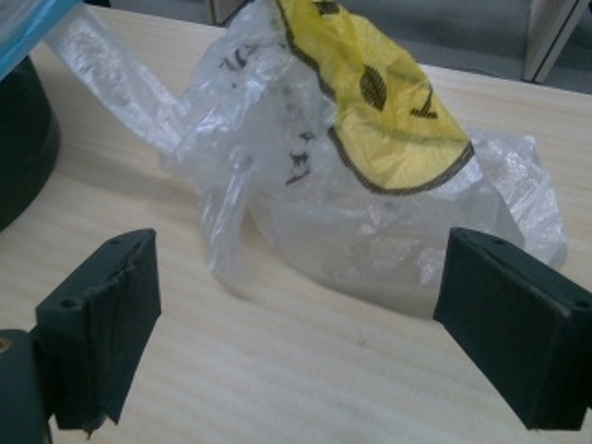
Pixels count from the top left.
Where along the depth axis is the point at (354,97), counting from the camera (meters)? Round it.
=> 0.15 meters
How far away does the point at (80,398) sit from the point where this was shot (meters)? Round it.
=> 0.06 meters
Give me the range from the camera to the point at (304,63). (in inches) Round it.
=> 6 inches
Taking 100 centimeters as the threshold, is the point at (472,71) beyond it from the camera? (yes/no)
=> yes
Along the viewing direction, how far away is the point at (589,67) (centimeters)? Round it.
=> 144 centimeters
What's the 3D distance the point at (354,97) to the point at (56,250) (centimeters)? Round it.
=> 17 centimeters
